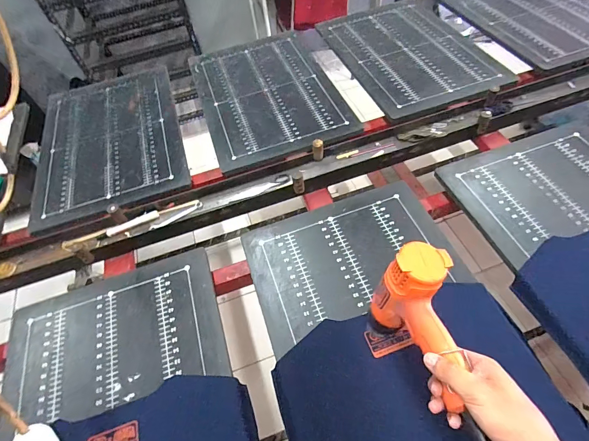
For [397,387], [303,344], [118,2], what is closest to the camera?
[397,387]

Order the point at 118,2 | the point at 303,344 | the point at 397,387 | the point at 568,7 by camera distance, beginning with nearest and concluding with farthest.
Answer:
the point at 397,387 < the point at 303,344 < the point at 568,7 < the point at 118,2

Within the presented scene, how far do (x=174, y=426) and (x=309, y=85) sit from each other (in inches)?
36.89

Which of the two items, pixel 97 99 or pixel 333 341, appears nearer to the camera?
pixel 333 341

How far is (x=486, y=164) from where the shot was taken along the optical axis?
806 mm

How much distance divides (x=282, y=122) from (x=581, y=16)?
1.100 metres

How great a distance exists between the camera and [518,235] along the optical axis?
0.684 metres

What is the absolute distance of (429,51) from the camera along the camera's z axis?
110.4cm

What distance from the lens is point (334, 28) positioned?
4.051 feet

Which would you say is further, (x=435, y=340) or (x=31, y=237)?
(x=31, y=237)

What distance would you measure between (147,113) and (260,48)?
1.571ft

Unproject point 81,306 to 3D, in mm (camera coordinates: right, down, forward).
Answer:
(-438, 176, 688)

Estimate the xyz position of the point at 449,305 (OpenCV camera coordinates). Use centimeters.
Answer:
(29.9, 16.5, 64.6)

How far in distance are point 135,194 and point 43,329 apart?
1.159 feet

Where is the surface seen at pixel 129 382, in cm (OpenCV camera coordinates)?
(-29.3, 28.8, 59.3)

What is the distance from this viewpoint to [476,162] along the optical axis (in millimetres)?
814

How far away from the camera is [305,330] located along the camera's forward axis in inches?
24.14

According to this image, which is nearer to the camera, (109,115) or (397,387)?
(397,387)

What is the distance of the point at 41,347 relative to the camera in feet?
2.103

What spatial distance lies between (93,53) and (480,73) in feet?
7.156

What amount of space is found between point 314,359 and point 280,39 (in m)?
1.140

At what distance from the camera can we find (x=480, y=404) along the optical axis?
0.318 metres

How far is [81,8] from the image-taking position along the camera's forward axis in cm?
200.5
